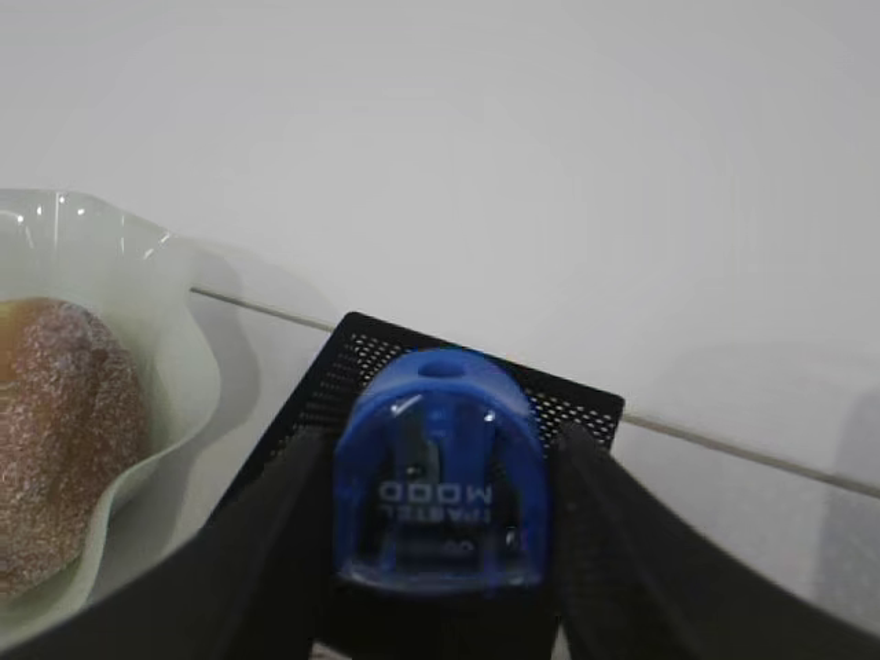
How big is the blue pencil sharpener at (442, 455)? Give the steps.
Actual size ≈ 3.9 cm
Edges: (442, 349), (442, 594)
Apparent size = 594 − 349 = 245 px
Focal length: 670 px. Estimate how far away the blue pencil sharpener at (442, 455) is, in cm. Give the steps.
Distance = focal length × actual size / apparent size = 670 × 3.9 / 245 = 10.7 cm
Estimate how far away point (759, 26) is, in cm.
46.4
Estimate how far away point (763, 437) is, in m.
0.263
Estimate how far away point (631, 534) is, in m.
0.082
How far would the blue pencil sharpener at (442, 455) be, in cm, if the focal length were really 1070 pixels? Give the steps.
Distance = focal length × actual size / apparent size = 1070 × 3.9 / 245 = 17.0 cm
